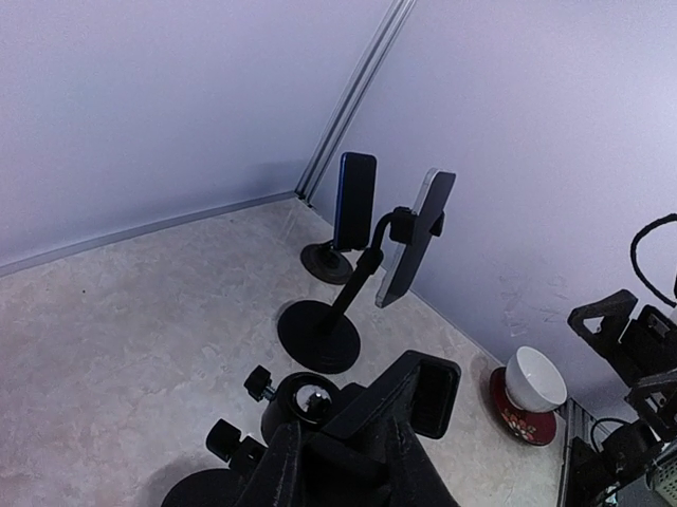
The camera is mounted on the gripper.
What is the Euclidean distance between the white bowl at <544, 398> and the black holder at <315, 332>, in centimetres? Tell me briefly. The white bowl at <544, 398> and the black holder at <315, 332> are 35.1 cm apart.
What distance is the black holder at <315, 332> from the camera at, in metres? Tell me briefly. The black holder at <315, 332> is at a depth of 0.469 m.
